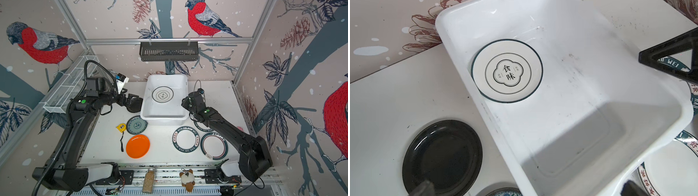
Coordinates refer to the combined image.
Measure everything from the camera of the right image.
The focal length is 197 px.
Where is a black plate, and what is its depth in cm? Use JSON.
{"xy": [442, 161], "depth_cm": 39.5}
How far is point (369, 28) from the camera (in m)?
0.437
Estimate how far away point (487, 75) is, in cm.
48.8
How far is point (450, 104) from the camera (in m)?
0.463
